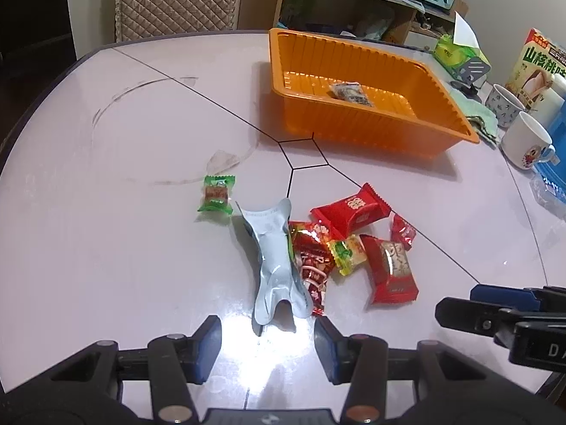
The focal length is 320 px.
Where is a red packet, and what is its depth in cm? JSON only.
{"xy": [355, 212], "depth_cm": 28.0}
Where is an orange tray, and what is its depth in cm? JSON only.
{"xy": [317, 65], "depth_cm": 44.8}
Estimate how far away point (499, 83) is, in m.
0.972
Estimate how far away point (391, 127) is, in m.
0.345
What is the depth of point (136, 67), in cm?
41.8
